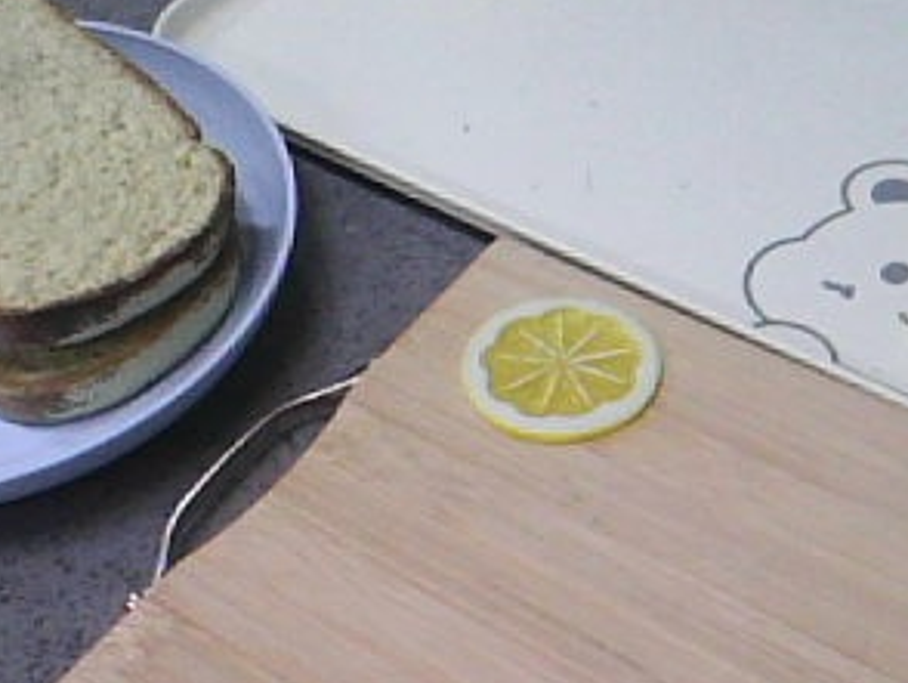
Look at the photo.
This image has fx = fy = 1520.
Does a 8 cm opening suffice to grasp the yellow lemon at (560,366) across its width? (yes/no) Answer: yes
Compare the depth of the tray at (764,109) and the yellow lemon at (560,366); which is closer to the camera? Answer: The yellow lemon is the nearer one.
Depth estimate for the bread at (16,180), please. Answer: Looks like 46.5 cm.
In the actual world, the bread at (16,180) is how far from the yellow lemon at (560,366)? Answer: Best guess: 17.5 cm.
